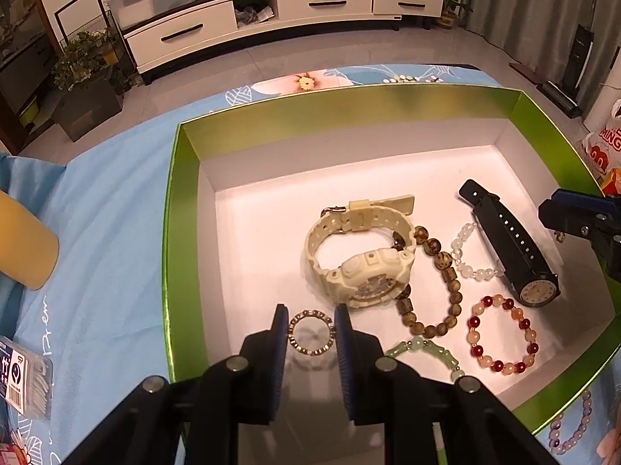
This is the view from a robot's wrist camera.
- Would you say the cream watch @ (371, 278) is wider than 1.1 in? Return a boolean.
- True
